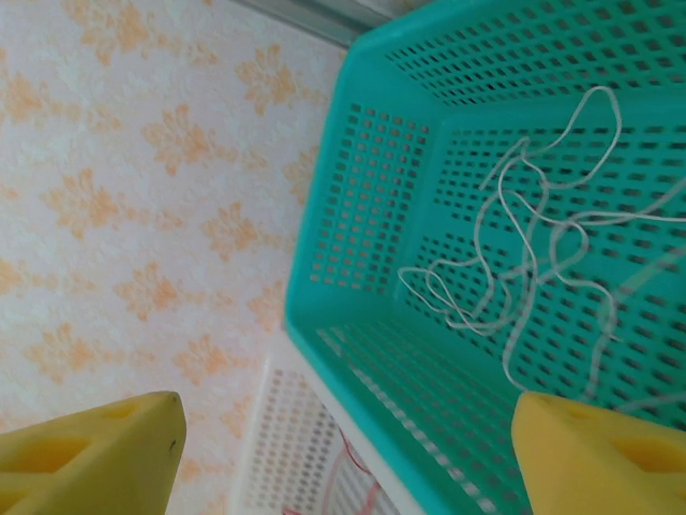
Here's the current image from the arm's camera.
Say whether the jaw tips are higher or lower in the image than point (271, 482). Higher.
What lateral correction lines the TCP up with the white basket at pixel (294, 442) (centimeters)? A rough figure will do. Left: 6 centimeters.
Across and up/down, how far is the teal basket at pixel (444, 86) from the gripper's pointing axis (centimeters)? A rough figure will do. Right: 8 centimeters, up: 5 centimeters.
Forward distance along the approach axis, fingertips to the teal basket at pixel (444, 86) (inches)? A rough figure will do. 12 inches.
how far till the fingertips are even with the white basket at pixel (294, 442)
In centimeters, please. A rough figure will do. 25 centimeters.
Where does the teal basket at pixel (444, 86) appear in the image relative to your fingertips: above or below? Above.
